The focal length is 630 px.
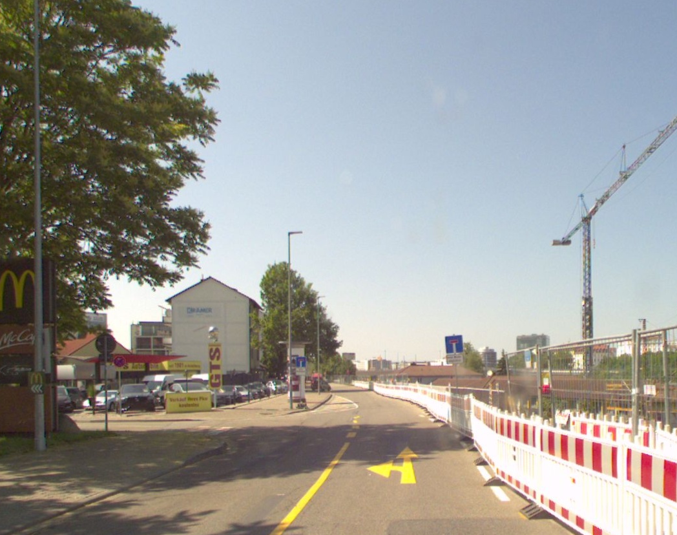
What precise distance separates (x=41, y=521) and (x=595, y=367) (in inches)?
274

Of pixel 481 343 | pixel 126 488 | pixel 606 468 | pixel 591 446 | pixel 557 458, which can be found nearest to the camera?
pixel 606 468

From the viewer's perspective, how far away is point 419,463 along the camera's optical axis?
11.1 meters

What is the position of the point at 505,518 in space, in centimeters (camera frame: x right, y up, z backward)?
(184, -270, -639)

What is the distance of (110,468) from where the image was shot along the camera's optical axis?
11681 millimetres

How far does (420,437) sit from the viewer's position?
15778mm

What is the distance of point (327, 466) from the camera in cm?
1132

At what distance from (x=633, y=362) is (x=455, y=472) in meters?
4.83

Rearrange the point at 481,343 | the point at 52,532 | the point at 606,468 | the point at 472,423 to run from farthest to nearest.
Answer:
the point at 481,343, the point at 472,423, the point at 52,532, the point at 606,468

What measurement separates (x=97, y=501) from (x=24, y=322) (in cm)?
818

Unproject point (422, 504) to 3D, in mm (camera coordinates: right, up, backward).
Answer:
(1056, -2893, -7368)

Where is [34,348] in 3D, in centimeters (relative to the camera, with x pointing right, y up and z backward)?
(-726, -200, -1578)

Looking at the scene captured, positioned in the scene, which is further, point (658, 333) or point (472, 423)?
point (472, 423)

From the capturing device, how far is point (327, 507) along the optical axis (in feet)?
24.8

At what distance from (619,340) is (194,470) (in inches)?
340

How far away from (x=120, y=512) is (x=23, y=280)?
9.70 m

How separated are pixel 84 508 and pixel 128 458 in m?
4.54

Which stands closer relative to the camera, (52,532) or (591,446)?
(591,446)

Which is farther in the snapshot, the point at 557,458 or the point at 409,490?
the point at 409,490

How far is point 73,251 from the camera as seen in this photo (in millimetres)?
18610

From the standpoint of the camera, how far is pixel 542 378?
901cm

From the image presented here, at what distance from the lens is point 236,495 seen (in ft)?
28.8

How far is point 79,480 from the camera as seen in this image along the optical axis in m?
10.3
